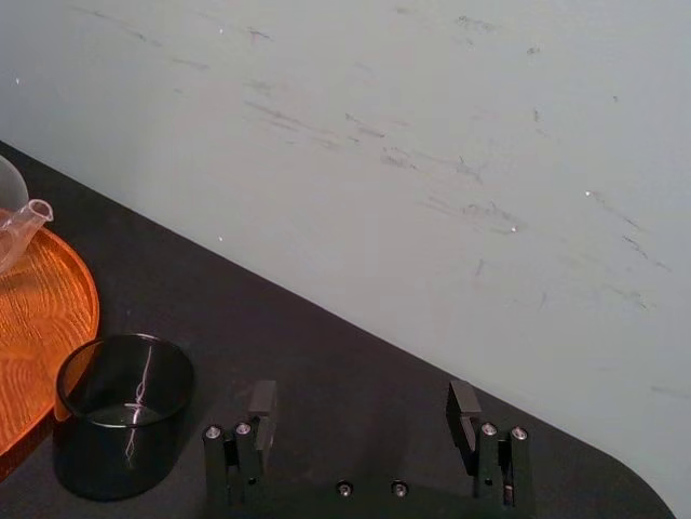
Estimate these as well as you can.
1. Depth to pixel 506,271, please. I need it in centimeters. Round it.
38 cm
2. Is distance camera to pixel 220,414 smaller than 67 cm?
yes
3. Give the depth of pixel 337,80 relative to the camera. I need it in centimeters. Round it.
36 cm
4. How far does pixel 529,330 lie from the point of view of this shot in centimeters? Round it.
39 cm
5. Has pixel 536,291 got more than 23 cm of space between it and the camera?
yes
